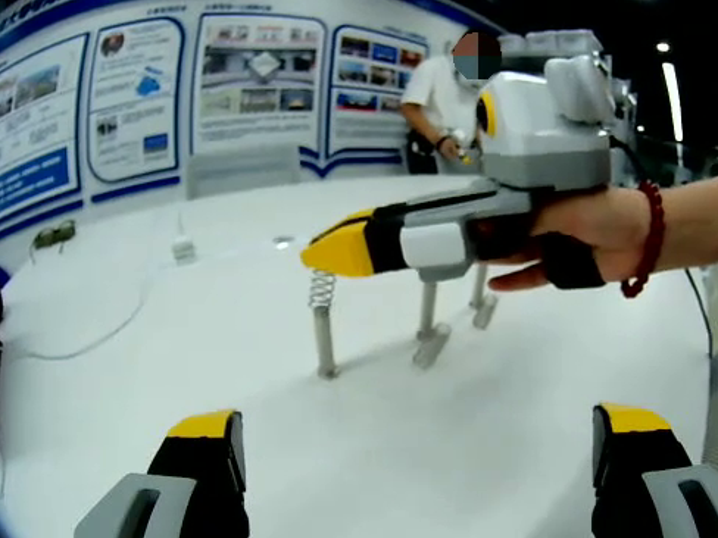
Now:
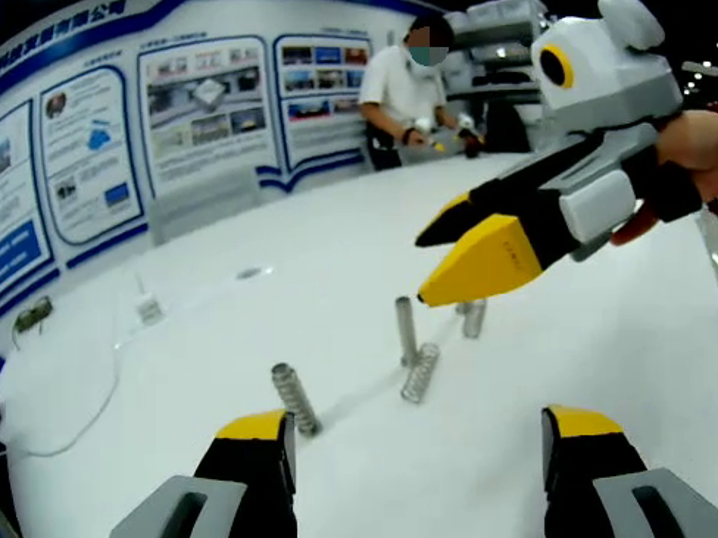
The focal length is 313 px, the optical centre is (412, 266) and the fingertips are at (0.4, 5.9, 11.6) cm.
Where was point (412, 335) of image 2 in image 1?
[431, 314]
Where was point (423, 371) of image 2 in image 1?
[435, 343]
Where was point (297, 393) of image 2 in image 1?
[327, 334]
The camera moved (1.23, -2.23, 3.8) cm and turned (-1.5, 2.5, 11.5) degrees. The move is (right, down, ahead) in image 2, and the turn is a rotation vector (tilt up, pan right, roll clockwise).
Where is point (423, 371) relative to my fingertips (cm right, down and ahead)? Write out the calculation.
Match in image 1: (435, 343)
Lens distortion: small
With the camera's turn undone = (435, 343) rotated by (1.5, -2.5, -11.5) degrees = (435, 329)
Disparity in y = 329 - 371 = -42 px
Pixels from centre = 329 - 266 = 63 px
Depth = (focal length · move down - pixels from centre · move ahead) / disparity = (313 · (-2.23) - 63 · 3.8) / (-42) = (-697.99 - 239.4) / (-42) = -937.39 / (-42) = 22.3 cm
Right of the camera ≈ 0.8 cm
Down from the camera ≈ 7.8 cm
From the fingertips = (right, down, depth) - fingertips = (0.8, 7.8, 22.3) - (0.4, 5.9, 11.6) = (0.4, 1.9, 10.7) cm
Between the fingers? no
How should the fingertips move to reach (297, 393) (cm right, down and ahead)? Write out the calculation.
Match in image 1: (327, 334)
Lens distortion: too large to triangulate
Estimated depth ≈ 16.6 cm
Right of the camera ≈ -6.8 cm
Down from the camera ≈ 7.5 cm
From the fingertips = (right, down, depth) - fingertips = (-6.8, 7.5, 16.6) - (0.4, 5.9, 11.6) = (-7.2, 1.6, 5.0) cm
Between the fingers? no
